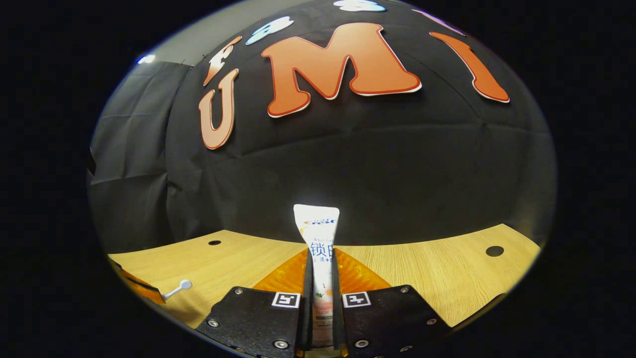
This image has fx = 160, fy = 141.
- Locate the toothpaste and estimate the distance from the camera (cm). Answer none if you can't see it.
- (318, 238), 14.2 centimetres
